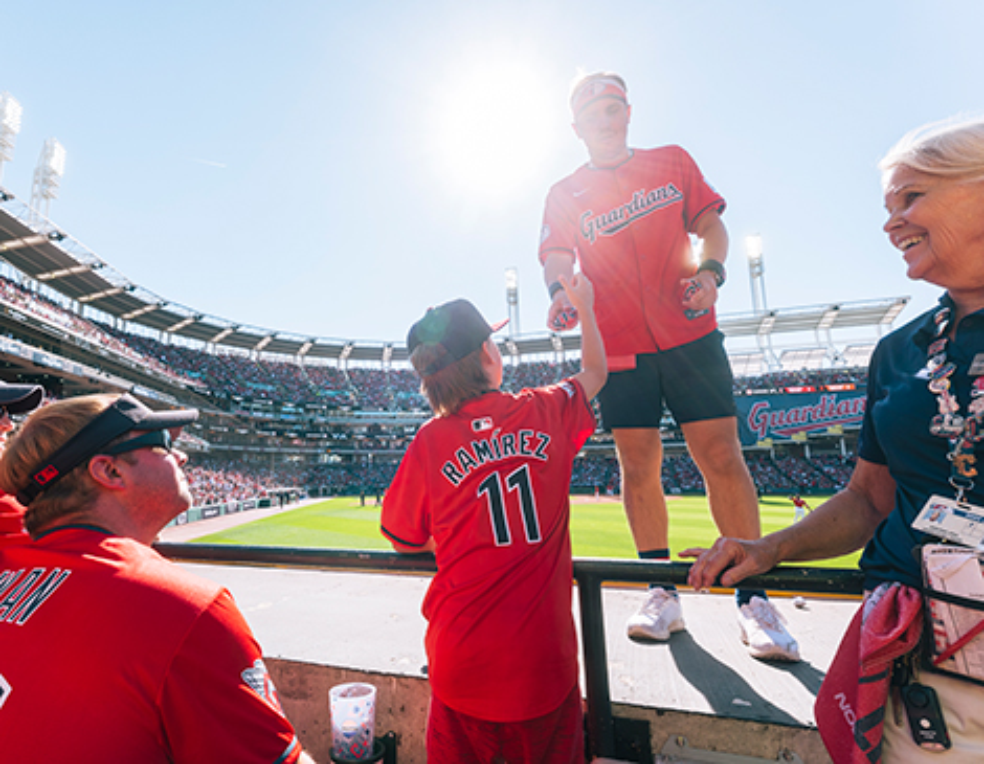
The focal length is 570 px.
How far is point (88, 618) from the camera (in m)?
0.640
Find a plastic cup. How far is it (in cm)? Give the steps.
Location: (352, 721)
Endpoints: (352, 758), (354, 683)
Span in pixels = √((354 - 352)² + (758 - 683)²) = 75 px
True span ≈ 14.2 cm
Distance = focal length · true span / span in pixels = 570 · 14.2 / 75 = 107.9 cm
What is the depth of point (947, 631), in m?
0.667
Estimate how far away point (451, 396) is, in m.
1.099
